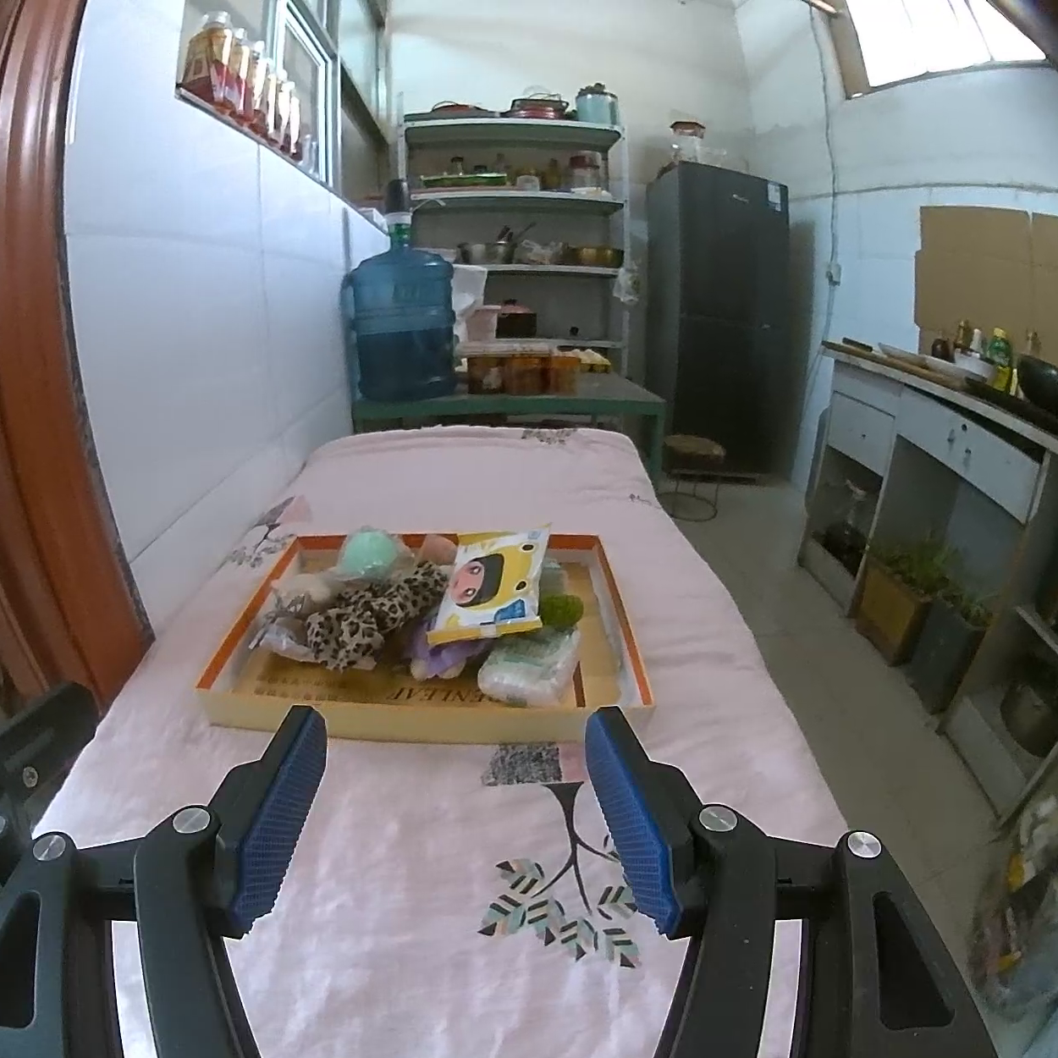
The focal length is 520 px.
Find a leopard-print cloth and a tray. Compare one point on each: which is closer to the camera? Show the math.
Leopard-print cloth: at (353, 628), depth ≈ 34.3 cm
Tray: at (419, 712), depth ≈ 30.2 cm
Comparison: 30.2 < 34.3
Closer: tray
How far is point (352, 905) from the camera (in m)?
0.220
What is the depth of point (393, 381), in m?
1.285
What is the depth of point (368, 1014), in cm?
16.8
